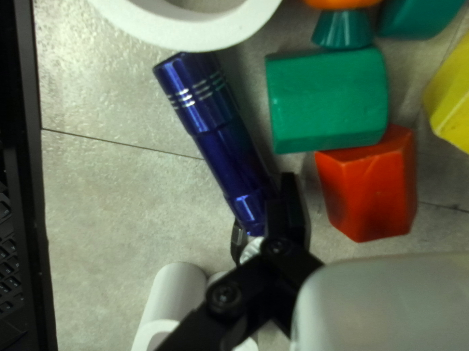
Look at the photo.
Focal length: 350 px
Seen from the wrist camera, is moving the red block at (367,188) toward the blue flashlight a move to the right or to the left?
left
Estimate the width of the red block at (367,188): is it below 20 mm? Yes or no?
No
